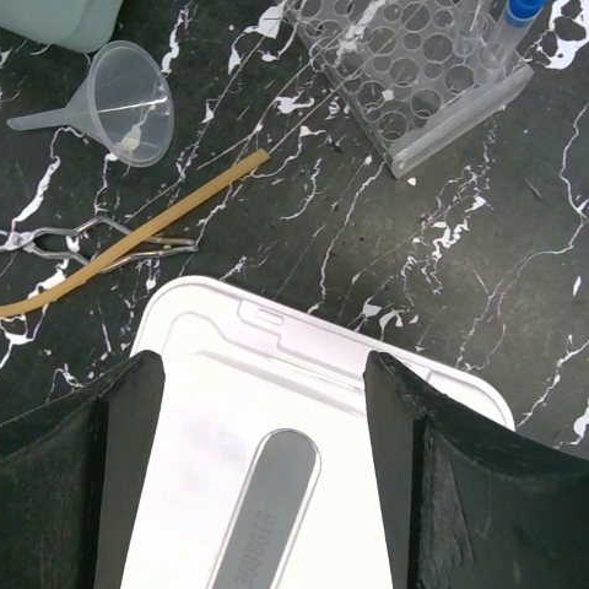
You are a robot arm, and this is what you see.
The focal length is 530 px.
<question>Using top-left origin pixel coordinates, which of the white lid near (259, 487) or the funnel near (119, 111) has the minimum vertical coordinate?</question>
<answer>The funnel</answer>
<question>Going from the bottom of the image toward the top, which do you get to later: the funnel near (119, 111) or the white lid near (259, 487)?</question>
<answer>The funnel</answer>
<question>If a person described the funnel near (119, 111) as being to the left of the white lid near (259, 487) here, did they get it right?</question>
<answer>Yes</answer>
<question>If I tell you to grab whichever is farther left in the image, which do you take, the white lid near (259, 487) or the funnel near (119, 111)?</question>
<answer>The funnel</answer>
